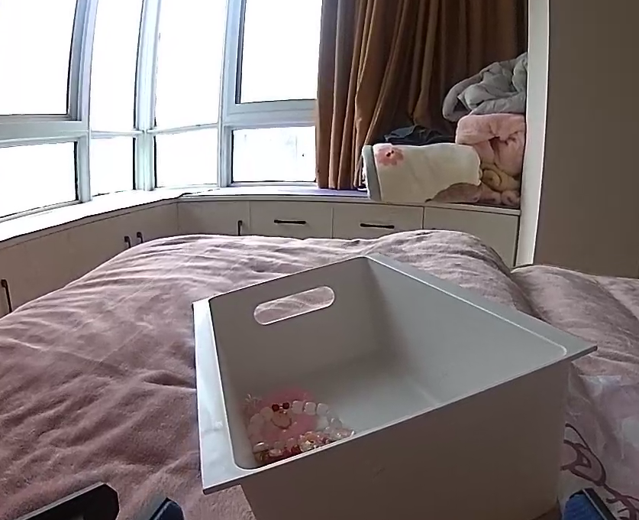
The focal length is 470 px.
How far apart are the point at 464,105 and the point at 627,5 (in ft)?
2.94

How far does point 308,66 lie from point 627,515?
2534 mm

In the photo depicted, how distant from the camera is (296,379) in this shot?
17.45 inches

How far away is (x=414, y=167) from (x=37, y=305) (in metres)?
1.41

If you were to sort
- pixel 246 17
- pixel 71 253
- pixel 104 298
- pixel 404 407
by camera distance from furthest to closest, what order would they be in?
pixel 246 17
pixel 71 253
pixel 104 298
pixel 404 407

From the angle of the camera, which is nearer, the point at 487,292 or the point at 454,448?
the point at 454,448

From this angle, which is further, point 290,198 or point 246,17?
point 246,17

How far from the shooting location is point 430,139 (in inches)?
71.67

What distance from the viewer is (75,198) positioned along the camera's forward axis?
2240 mm

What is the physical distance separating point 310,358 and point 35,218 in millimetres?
1687

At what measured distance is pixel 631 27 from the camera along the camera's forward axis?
1.16 metres

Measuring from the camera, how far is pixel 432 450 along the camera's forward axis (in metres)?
0.17

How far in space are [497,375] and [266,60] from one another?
2.53 metres

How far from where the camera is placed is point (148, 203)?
181.9 cm

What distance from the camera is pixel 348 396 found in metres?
0.39

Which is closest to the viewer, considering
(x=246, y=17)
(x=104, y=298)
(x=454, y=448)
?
(x=454, y=448)

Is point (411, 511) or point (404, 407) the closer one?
point (411, 511)

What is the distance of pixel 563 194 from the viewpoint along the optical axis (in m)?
1.34

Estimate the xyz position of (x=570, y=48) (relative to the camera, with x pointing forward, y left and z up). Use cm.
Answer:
(123.5, -75.0, 71.8)

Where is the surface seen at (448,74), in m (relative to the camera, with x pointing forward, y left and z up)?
(2.118, -0.590, 0.931)

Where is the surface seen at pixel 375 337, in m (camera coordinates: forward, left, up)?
(0.465, -0.057, -0.078)

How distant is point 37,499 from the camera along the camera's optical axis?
0.887ft

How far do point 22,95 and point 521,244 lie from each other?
2.26 metres
